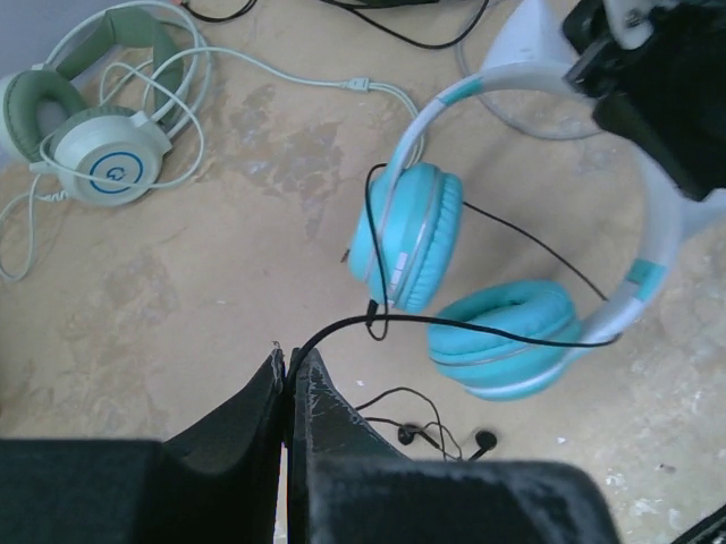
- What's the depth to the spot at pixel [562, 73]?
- Roughly 26.6 centimetres from the viewpoint.
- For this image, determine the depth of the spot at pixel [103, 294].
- Maybe 49.8 centimetres.
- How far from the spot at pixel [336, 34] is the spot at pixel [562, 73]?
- It's about 29.0 centimetres.
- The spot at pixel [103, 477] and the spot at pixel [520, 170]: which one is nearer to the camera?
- The spot at pixel [103, 477] is closer to the camera.
